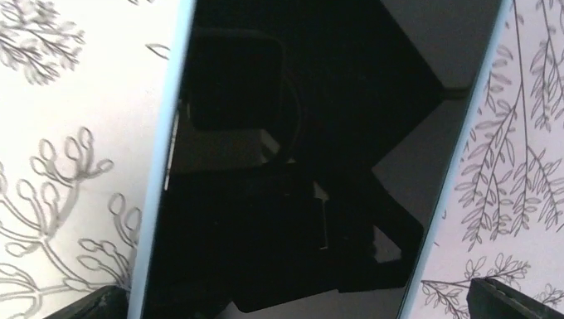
**Question:** Does the point at [146, 248] fall at a range of less than 15 centimetres from the camera? Answer yes or no.
**Answer:** Yes

**Question:** distance camera the point at [18, 222]
Report lengths in centimetres. No need to be exact. Spell it out.
**Answer:** Nine centimetres

**Question:** From where this photo was taken, how far away is the point at [357, 79]? Report lengths in centimetres. No need to be exact. Spell it out.
**Answer:** Nine centimetres

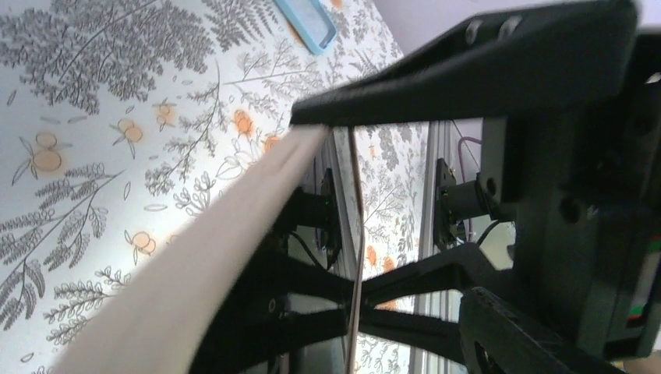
**Question:** Does the point at [290, 43] fall at a range of less than 28 centimetres from the camera? Answer yes or no.
**Answer:** No

**Question:** distance camera the point at [544, 147]
Report lengths in centimetres. No need to be exact. Spell it out.
**Answer:** Eleven centimetres

**Question:** From where this photo was taken, how far away is the point at [408, 238]? Report lengths in centimetres. No need to be exact. Spell it out.
**Answer:** Forty-seven centimetres

